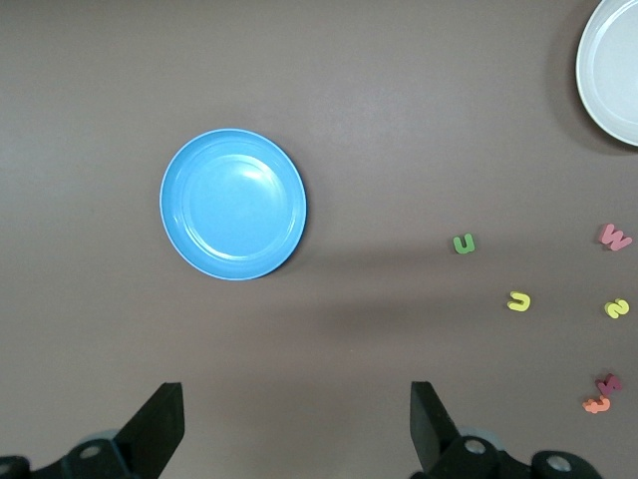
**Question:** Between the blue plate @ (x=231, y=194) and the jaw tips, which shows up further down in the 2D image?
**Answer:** In the 2D image, the jaw tips appear further down.

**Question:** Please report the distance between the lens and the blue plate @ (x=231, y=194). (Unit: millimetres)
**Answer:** I'd estimate 521 mm.

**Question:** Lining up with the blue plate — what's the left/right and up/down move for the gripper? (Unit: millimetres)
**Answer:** Correction is 112 mm left and 97 mm up.

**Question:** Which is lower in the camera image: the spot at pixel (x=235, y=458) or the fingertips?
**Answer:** In the camera image, the spot at pixel (x=235, y=458) appears lower than the fingertips.

